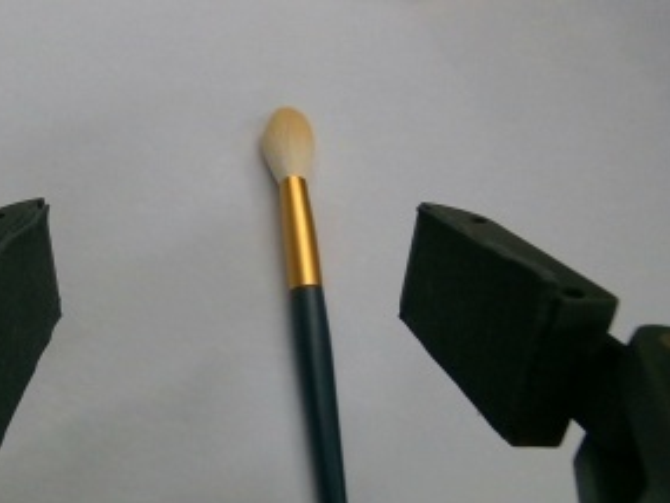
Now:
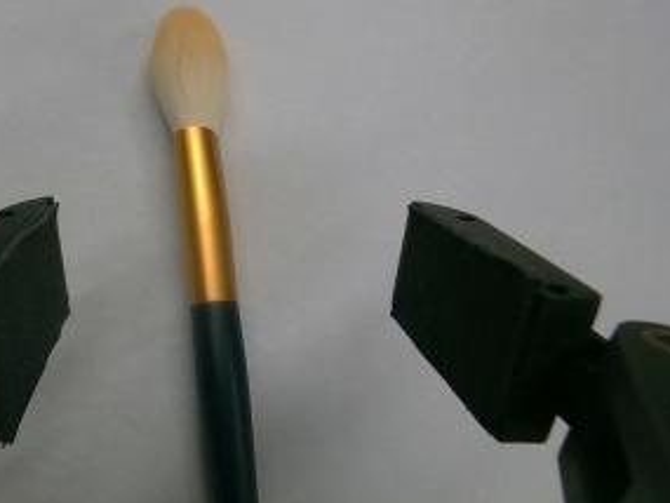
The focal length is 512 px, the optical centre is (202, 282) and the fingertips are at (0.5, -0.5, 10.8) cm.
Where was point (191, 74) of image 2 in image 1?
[294, 142]
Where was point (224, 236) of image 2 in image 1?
[313, 243]
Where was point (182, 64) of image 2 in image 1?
[288, 135]
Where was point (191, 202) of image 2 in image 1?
[292, 222]
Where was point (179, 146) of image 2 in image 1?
[283, 189]
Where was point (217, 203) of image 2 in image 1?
[308, 224]
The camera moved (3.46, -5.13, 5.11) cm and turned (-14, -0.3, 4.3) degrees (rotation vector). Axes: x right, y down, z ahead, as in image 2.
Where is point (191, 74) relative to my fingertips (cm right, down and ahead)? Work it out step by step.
Same point in image 1: (294, 142)
Lens distortion: small
Without the rotation = (294, 142) rotated by (14, 0.3, -4.3) degrees = (290, -13)
Shift in x = 290 − 191 = 99 px
Pixels from centre = 290 − 202 = 88 px
Depth = (focal length × move right − pixels from centre × move ahead) / shift = (512 × 3.46 − 88 × 5.11) / 99 = (1771.52 − 449.68) / 99 = 1321.84 / 99 = 13.4 cm
Right of the camera = (x − centre x) × depth / focal length = (191 − 202) × 13.4 / 512 = -0.3 cm
Down from the camera = (y − centre y) × depth / focal length = (74 − 282) × 13.4 / 512 = -5.4 cm
Offset = (right, down, depth) − fingertips = (-0.3, -5.4, 13.4) − (0.5, -0.5, 10.8) = (-0.8, -4.9, 2.6) cm
Between the fingers? no
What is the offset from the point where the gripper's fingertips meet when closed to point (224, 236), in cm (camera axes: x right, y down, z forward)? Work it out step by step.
Same point in image 1: (313, 243)
Lens distortion: small
Without the rotation = (313, 243) rotated by (14, 0.3, -4.3) degrees = (313, 103)
Shift in y = 103 − 236 = -133 px
Pixels from centre = 103 − 282 = -179 px
Depth = (focal length × move down − pixels from centre × move ahead) / shift = (512 × (-5.13) − (-179) × 5.11) / (-133) = (-2626.56 − (-914.69)) / (-133) = -1711.87 / (-133) = 12.9 cm
Right of the camera = (x − centre x) × depth / focal length = (224 − 202) × 12.9 / 512 = 0.6 cm
Down from the camera = (y − centre y) × depth / focal length = (236 − 282) × 12.9 / 512 = -1.2 cm
Offset = (right, down, depth) − fingertips = (0.6, -1.2, 12.9) − (0.5, -0.5, 10.8) = (0.1, -0.7, 2.1) cm
Between the fingers? no
